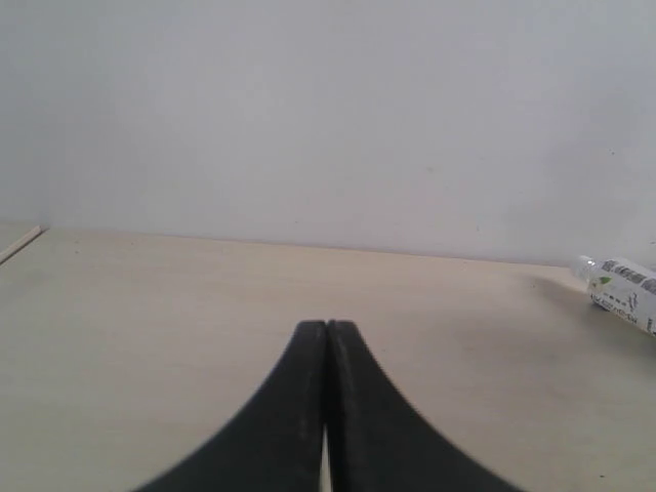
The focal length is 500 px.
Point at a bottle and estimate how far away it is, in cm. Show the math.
Position in the image: (620, 286)
Edges: (608, 310), (634, 264)
Apparent size = √((634 − 608)² + (310 − 264)²) = 53 px
Real size ≈ 6.1 cm
Distance from the camera = focal length × real size ÷ apparent size = 500 × 6.1 ÷ 53 = 57.5 cm
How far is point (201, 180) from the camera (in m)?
0.683
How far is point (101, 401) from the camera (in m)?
0.421
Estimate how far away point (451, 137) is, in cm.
64.4
